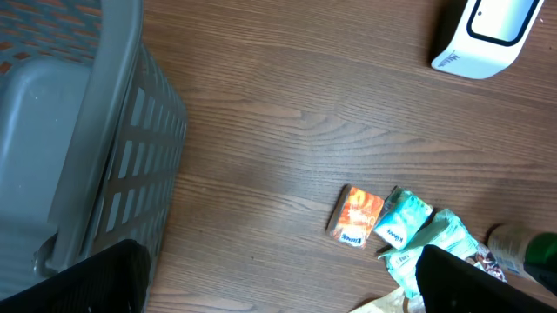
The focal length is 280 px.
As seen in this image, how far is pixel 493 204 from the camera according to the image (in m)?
0.417

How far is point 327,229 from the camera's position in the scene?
405 millimetres

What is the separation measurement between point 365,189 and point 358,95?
5.45 inches

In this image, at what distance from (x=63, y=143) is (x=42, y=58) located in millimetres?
109

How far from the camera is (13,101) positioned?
1.173ft

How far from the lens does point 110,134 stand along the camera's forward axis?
0.388 feet

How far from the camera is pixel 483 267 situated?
40.0cm

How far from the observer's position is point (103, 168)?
0.120 meters

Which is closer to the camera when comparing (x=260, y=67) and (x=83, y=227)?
(x=83, y=227)

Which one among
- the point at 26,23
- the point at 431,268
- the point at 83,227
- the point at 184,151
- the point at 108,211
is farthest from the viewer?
the point at 184,151

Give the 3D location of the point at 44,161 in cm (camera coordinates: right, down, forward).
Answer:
(-30.6, 0.5, 36.5)

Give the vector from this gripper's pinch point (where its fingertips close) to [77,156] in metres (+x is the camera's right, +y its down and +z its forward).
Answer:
(-0.081, -0.034, 0.019)

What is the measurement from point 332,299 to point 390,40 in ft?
1.273

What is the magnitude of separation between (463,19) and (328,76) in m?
0.179

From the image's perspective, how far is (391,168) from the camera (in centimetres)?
41.2

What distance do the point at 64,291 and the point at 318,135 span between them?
36.6 cm

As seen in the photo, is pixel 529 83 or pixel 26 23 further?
pixel 529 83

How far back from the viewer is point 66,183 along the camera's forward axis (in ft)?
0.373

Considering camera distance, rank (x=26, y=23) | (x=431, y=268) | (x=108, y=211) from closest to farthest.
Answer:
1. (x=431, y=268)
2. (x=108, y=211)
3. (x=26, y=23)

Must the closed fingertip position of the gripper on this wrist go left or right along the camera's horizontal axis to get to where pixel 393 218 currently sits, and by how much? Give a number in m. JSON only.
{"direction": "right", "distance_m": 0.154}

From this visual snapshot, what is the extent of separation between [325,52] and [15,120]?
42.3cm

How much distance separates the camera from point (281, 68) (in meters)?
0.408

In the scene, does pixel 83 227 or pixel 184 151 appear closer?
pixel 83 227

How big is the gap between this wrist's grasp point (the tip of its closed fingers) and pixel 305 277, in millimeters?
340

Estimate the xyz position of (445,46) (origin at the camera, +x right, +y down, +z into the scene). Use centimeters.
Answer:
(22.3, -15.0, 37.8)

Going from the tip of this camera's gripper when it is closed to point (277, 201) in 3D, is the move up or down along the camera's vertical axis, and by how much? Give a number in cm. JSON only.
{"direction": "down", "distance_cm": 2.9}

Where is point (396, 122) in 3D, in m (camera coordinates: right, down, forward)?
(0.171, -0.052, 0.413)
